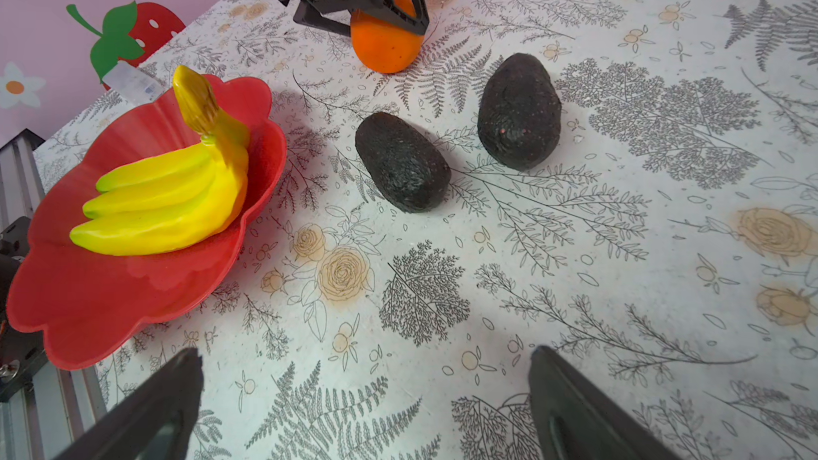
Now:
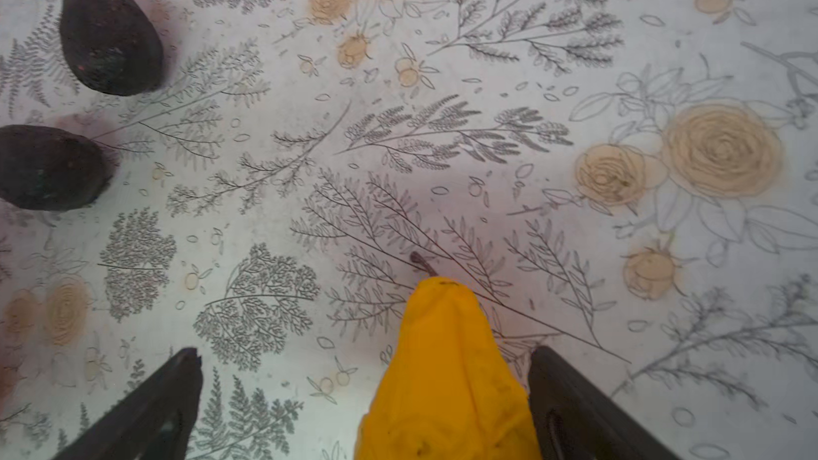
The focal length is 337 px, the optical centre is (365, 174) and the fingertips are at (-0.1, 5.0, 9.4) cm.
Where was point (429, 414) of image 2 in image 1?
out of view
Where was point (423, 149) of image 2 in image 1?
out of view
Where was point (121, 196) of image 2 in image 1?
[435, 227]
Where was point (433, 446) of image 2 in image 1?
out of view
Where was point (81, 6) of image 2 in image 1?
[532, 88]
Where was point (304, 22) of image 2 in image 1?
[722, 228]
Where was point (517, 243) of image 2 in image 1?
out of view
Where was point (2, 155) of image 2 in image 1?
[390, 132]
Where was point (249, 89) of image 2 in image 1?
[618, 240]
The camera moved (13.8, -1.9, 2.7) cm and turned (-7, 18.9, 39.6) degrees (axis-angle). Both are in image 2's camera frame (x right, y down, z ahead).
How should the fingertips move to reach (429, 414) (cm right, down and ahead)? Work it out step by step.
Match in image 1: out of view, so can't triangulate
Depth by eye ≈ 9.2 cm
Right of the camera ≈ 1.7 cm
Down from the camera ≈ 6.1 cm
Offset = (right, down, depth) − fingertips = (1.7, 6.1, 9.2) − (-0.1, 5.0, 9.4) = (1.8, 1.1, -0.2) cm
Would closing now pinch that exact spot? yes
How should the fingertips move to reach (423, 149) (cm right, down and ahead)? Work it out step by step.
Match in image 1: out of view, so can't triangulate
Depth by eye ≈ 17.3 cm
Right of the camera = (x − centre x) × depth ÷ focal length = (423 − 365) × 17.3 ÷ 337 = 3.0 cm
Down from the camera = (y − centre y) × depth ÷ focal length = (149 − 174) × 17.3 ÷ 337 = -1.3 cm
Offset = (right, down, depth) − fingertips = (3.0, -1.3, 17.3) − (-0.1, 5.0, 9.4) = (3.1, -6.3, 7.9) cm
Would closing now pinch that exact spot? no
